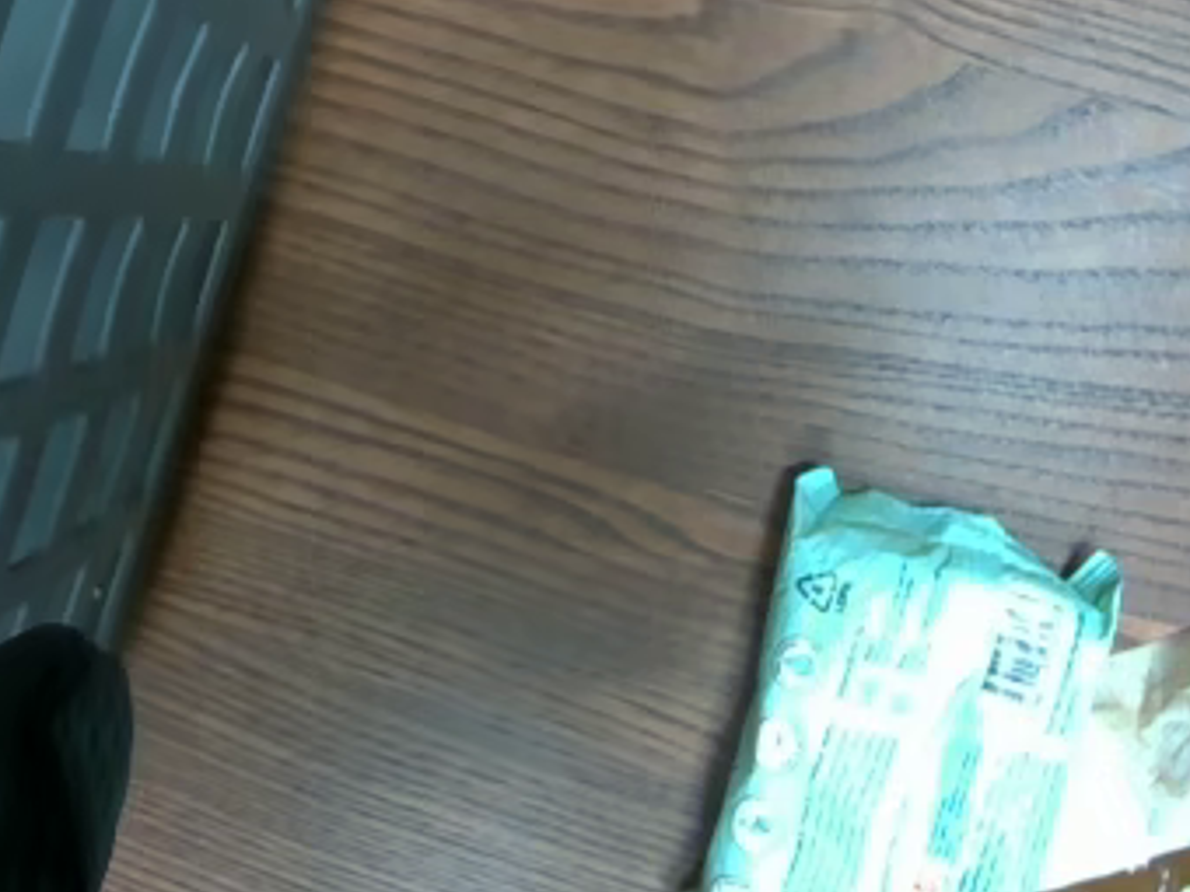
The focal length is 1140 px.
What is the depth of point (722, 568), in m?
0.284
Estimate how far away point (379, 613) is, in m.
0.290
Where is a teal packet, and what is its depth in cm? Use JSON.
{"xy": [939, 641], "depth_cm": 25.7}
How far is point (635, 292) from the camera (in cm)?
28.3
